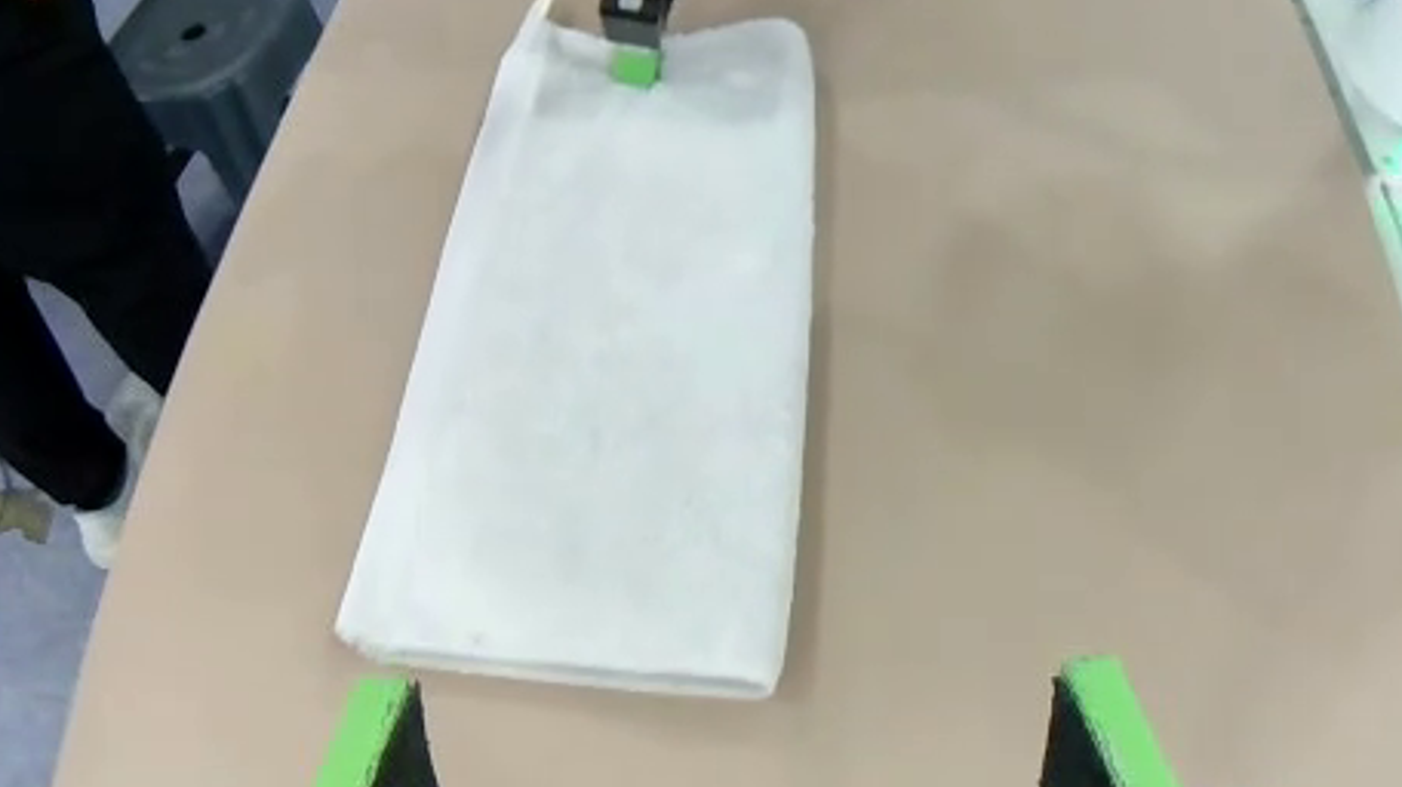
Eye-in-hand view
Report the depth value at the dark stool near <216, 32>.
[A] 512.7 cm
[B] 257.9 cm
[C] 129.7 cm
C

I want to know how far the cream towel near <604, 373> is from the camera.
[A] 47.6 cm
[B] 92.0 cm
A

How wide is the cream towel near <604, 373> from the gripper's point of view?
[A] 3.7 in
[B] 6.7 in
B

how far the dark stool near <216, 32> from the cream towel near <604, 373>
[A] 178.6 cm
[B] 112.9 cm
B

